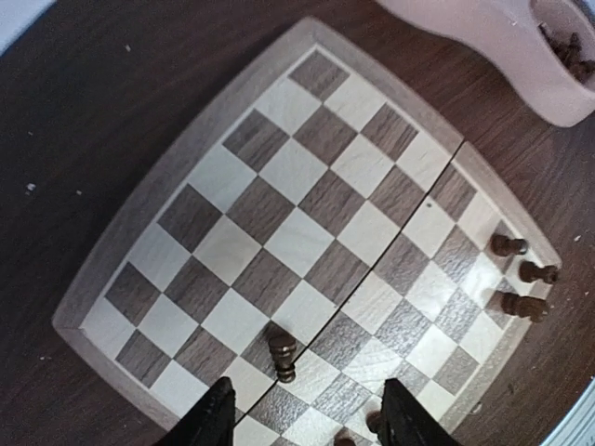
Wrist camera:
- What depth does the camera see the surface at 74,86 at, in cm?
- Looks like 19.2 centimetres.
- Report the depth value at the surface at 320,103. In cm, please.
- That's 18.7 centimetres.
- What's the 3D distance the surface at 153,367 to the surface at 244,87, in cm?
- Around 18.8 centimetres, point to point.
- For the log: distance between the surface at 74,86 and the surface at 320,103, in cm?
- About 20.5 centimetres apart.
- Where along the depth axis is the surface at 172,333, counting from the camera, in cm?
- 17.4 centimetres from the camera.
